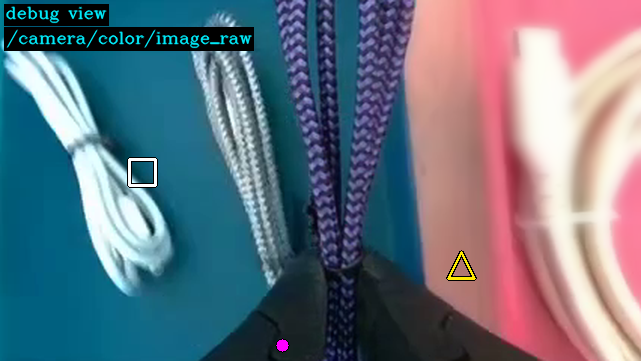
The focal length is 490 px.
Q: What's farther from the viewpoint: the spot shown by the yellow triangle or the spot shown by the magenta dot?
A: The spot shown by the yellow triangle.
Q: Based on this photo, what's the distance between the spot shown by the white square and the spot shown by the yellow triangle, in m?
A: 0.123 m.
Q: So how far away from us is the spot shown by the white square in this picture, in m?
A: 0.188 m.
